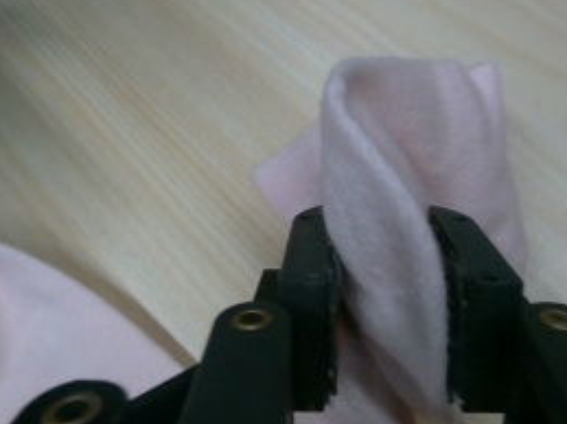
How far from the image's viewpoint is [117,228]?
0.532 ft

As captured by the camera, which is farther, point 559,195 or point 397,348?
point 559,195

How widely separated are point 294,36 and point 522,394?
0.473 ft

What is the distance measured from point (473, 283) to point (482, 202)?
47mm

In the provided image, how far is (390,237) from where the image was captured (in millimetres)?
84

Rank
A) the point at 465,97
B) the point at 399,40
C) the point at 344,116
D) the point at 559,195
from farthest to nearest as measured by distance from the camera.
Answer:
the point at 399,40 > the point at 559,195 > the point at 465,97 > the point at 344,116

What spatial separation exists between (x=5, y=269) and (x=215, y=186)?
6.6 cm

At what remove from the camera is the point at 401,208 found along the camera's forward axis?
0.271 feet

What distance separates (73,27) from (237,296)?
5.04 inches

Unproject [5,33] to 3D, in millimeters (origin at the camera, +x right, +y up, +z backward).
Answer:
(-108, 70, -200)

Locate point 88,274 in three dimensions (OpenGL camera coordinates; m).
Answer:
(-0.061, -0.020, -0.159)

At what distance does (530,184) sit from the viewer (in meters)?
0.14

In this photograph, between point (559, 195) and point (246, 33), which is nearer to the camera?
point (559, 195)

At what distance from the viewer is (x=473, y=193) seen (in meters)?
0.11

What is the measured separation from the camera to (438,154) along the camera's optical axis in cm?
10.8

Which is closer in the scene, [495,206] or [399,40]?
[495,206]

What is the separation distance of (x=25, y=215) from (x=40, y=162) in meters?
0.02

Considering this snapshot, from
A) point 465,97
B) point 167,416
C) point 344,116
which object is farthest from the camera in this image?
point 465,97

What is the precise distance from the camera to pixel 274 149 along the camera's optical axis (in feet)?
0.53

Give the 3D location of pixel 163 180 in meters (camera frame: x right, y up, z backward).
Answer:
(-0.040, 0.011, -0.165)

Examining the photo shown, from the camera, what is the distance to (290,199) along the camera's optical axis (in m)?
0.13

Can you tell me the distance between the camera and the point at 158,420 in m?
0.06

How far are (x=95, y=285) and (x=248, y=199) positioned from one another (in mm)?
55
